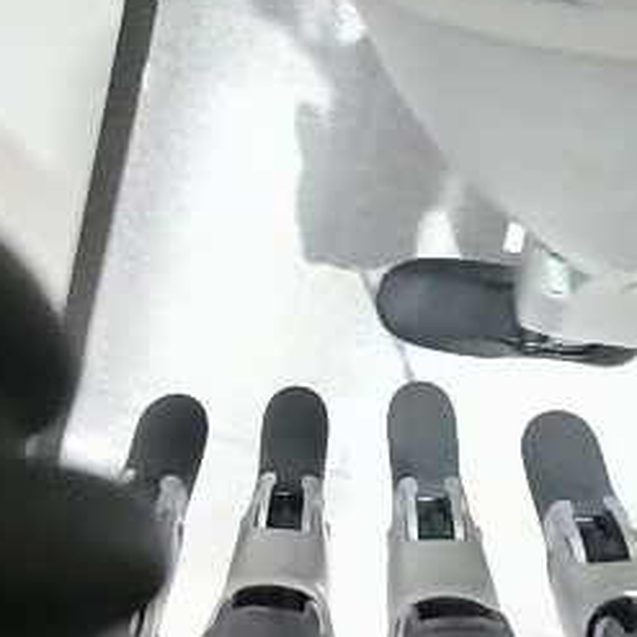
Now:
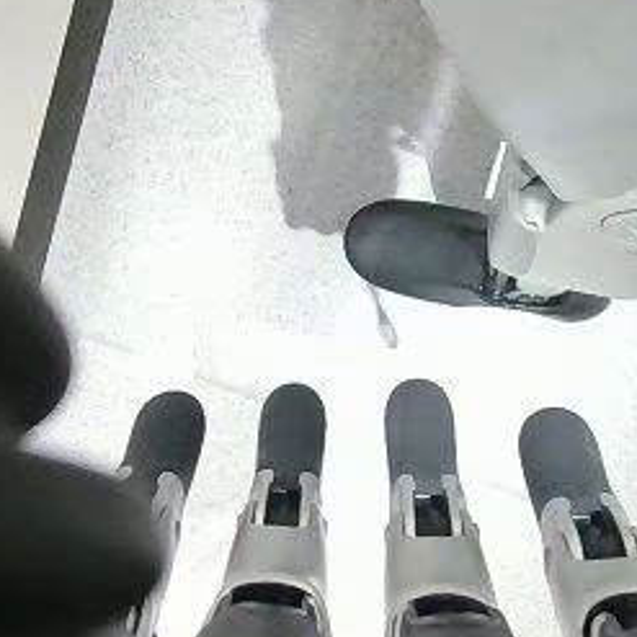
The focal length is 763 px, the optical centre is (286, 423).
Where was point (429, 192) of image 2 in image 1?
[455, 248]
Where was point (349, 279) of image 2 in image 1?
[381, 339]
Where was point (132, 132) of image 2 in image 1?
[165, 215]
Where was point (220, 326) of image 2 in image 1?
[259, 392]
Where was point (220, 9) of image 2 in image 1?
[243, 95]
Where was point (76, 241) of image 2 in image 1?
[117, 320]
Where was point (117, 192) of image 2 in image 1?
[154, 271]
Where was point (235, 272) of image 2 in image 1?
[271, 339]
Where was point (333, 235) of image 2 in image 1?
[364, 298]
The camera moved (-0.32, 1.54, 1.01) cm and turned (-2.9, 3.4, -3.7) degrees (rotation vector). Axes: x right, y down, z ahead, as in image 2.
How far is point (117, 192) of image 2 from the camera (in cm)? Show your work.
In image 1: (154, 271)
Lens distortion: small
Without the rotation = (154, 271) rotated by (2.9, -3.4, 3.7) degrees = (117, 218)
Parallax in y = 218 - 192 = 26 px
Pixels from centre = 218 - 423 = -205 px
Depth = (focal length * move down - pixels from centre * move ahead) / parallax = (763 * 1.54 - (-205) * 1.01) / 26 = (1175.02 - (-207.05)) / 26 = 1382.07 / 26 = 53.2 cm
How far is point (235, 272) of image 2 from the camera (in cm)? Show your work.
In image 1: (271, 339)
Lens distortion: small
Without the rotation = (271, 339) rotated by (2.9, -3.4, 3.7) degrees = (232, 297)
Parallax in y = 297 - 272 = 25 px
Pixels from centre = 297 - 423 = -126 px
Depth = (focal length * move down - pixels from centre * move ahead) / parallax = (763 * 1.54 - (-126) * 1.01) / 25 = (1175.02 - (-127.26)) / 25 = 1302.28 / 25 = 52.1 cm
